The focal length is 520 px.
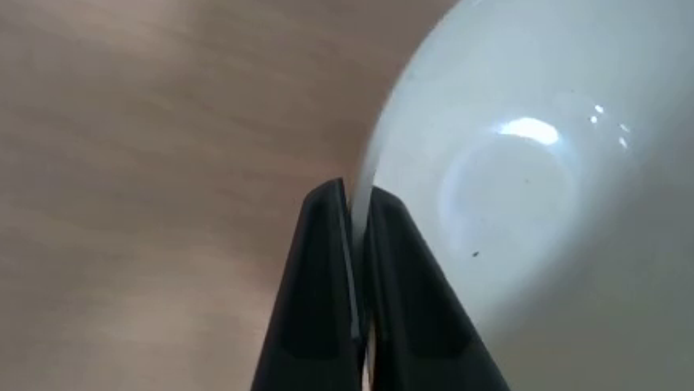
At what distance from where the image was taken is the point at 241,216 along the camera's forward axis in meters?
0.16

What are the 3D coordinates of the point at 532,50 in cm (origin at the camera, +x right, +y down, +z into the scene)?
(5.0, -3.9, 14.7)

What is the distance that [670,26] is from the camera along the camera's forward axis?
0.465 ft

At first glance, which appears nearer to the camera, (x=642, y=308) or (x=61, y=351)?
(x=61, y=351)

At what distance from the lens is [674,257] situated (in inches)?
6.50

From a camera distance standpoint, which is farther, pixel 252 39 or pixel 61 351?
pixel 252 39

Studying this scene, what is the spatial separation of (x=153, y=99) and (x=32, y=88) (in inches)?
1.27

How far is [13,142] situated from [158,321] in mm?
62

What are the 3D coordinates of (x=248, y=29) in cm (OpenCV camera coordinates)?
(-3.2, -5.3, 17.0)

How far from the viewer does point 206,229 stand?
0.497 feet

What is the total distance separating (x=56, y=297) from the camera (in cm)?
13.2

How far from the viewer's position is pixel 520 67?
15.1 centimetres

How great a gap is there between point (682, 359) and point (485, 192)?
2.88 inches

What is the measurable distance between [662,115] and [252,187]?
125 millimetres

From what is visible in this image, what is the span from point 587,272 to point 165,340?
134 millimetres

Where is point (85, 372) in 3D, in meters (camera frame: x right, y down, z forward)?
(-0.069, 0.047, 0.131)

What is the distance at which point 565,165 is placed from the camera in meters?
0.17

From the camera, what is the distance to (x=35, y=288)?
131 mm

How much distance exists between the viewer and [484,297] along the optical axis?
167 millimetres

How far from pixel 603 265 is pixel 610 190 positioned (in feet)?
0.08
